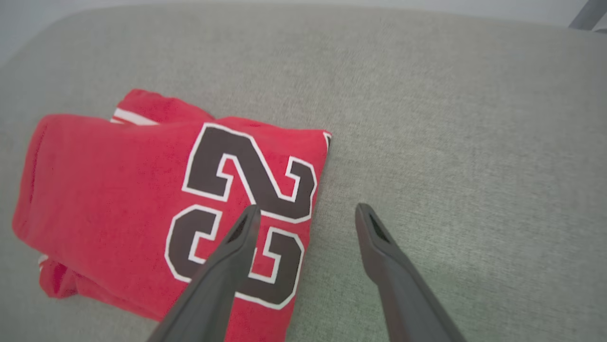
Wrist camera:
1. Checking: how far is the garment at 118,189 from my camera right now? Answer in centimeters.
It's roughly 14.8 cm from the lens.
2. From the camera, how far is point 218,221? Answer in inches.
5.4 in.
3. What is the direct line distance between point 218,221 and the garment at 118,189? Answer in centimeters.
Straight line: 7.2 cm.
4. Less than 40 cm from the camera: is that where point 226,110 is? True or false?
true
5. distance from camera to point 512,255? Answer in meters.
That's 0.144 m.
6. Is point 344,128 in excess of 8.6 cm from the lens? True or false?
true
